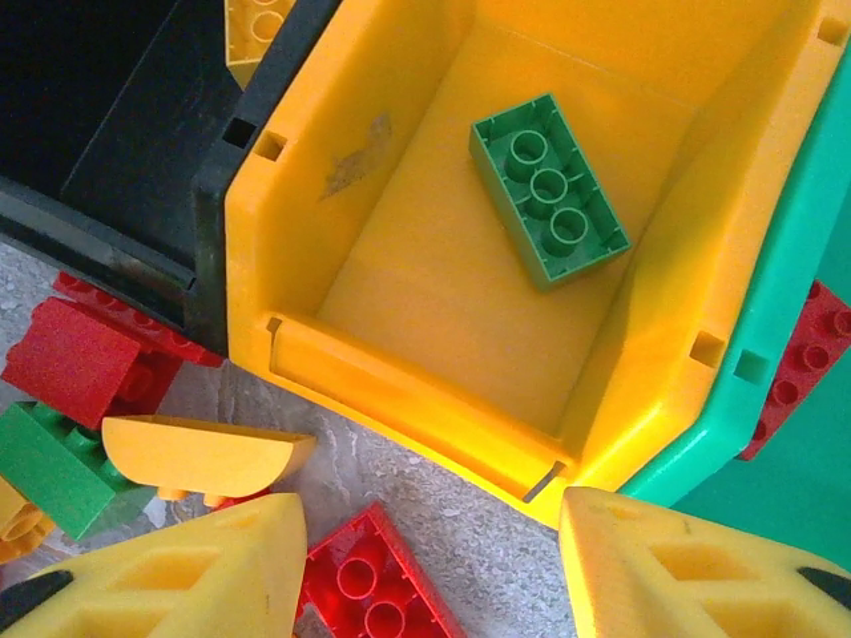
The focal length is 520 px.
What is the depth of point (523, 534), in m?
0.188
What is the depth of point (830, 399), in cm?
18.8
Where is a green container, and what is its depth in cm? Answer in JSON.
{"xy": [819, 178], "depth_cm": 12.2}
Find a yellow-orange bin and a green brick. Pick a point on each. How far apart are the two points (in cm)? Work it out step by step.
Yellow-orange bin: pixel (382, 298), depth ≈ 19.8 cm
Green brick: pixel (563, 225), depth ≈ 18.9 cm
Difference in the image plane ≈ 7.1 cm
Depth difference = 19.8 − 18.9 = 0.9 cm
Distance = √(difference in the image plane² + depth difference²) = √(7.1² + 0.9²) = 7.2 cm
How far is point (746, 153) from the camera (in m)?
0.130
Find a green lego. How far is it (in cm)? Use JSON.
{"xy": [57, 465], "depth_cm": 16.6}
